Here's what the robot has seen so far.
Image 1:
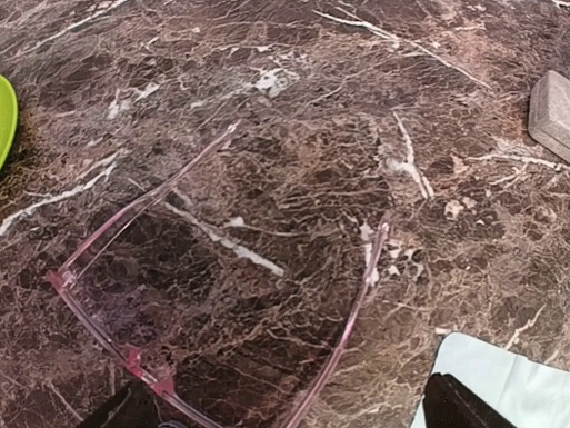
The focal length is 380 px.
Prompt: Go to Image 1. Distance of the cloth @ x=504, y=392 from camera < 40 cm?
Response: yep

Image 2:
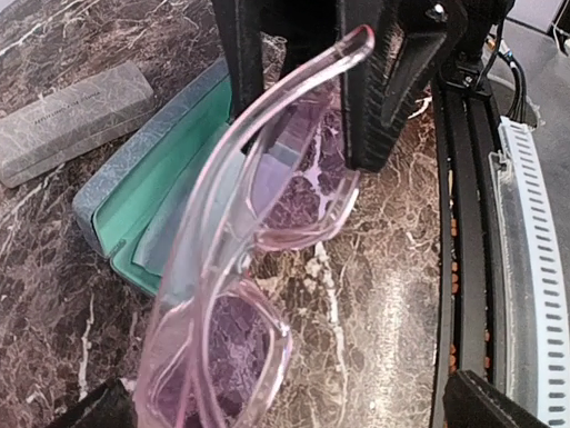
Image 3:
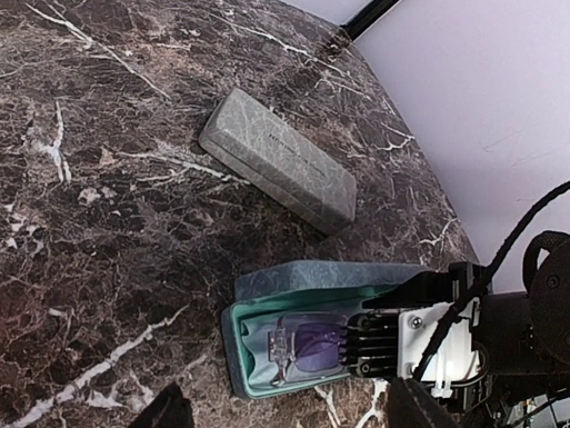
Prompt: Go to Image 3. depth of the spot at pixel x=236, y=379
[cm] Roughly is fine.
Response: 23 cm

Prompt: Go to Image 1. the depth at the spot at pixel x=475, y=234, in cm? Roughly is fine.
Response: 24 cm

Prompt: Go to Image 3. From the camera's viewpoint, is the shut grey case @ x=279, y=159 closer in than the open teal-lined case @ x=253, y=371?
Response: nope

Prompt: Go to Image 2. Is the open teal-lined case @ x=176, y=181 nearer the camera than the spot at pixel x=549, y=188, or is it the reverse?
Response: the open teal-lined case @ x=176, y=181

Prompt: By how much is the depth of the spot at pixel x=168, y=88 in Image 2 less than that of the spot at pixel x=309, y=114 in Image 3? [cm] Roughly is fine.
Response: 10 cm

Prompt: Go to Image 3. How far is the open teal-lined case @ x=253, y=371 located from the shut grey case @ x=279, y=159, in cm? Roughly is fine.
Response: 17 cm

